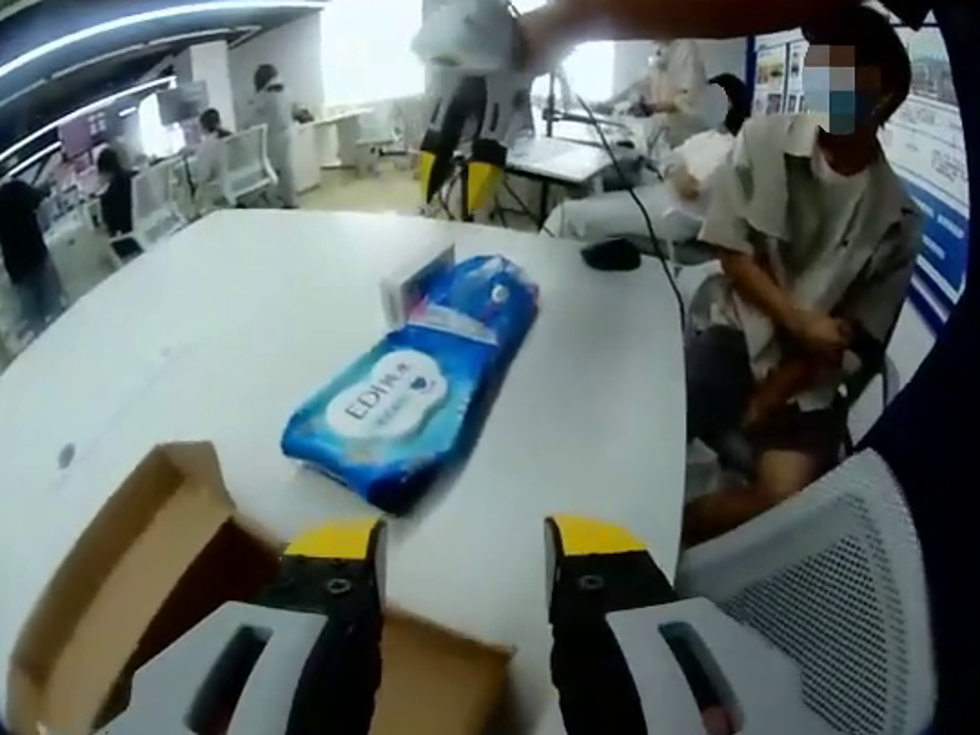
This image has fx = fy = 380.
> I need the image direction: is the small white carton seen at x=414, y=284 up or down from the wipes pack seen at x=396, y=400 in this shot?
Up.
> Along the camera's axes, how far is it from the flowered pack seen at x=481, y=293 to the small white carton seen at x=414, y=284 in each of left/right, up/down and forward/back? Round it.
3 inches left; 1 inch up; 1 inch forward.
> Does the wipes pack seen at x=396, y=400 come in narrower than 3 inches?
No.
